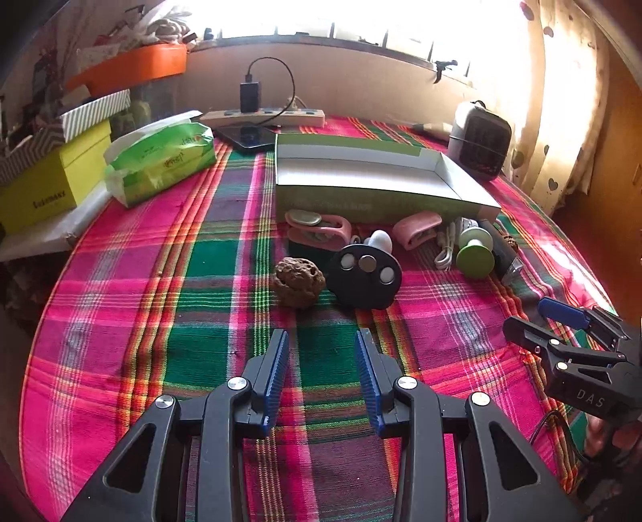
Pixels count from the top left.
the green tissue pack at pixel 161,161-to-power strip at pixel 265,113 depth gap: 19 cm
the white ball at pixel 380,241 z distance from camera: 16 cm
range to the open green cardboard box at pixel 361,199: 19 cm
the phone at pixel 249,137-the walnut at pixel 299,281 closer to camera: the walnut
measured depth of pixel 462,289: 17 cm
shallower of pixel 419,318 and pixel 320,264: pixel 419,318
